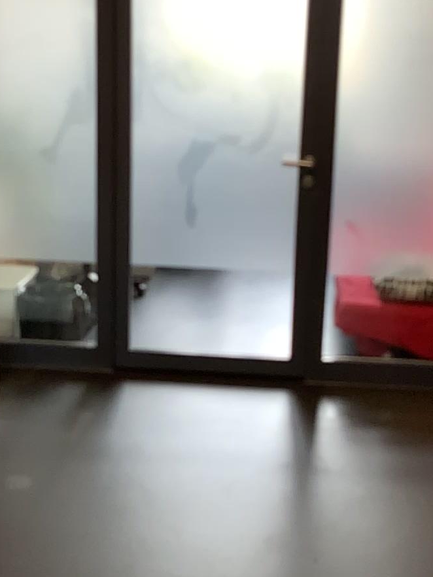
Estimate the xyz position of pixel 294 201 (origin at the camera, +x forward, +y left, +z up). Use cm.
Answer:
(453, -34, 39)

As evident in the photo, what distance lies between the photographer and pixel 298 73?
4.41m

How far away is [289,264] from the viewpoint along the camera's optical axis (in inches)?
182

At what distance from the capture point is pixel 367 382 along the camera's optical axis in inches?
182

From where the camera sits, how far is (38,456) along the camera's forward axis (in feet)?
12.6

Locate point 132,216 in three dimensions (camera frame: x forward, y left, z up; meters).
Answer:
(4.65, 0.38, 0.33)

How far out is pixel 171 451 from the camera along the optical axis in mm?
3920

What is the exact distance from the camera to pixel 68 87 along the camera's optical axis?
14.8ft

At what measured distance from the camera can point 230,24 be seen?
14.4ft

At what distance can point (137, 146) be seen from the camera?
456cm

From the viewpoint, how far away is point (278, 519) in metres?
3.43

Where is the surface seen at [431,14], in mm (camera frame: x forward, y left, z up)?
(4310, -914, 1165)
